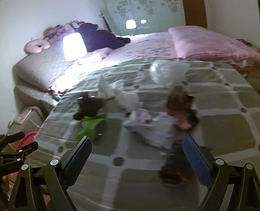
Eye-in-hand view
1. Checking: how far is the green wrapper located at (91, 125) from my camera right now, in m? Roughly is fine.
~0.21 m
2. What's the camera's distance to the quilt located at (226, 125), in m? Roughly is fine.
~0.16 m
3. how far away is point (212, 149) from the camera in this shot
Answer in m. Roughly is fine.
~0.14 m
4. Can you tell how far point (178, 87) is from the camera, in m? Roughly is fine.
~0.27 m
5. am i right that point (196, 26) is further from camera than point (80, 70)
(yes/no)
yes
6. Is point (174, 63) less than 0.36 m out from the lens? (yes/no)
yes
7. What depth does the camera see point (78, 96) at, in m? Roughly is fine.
~0.34 m
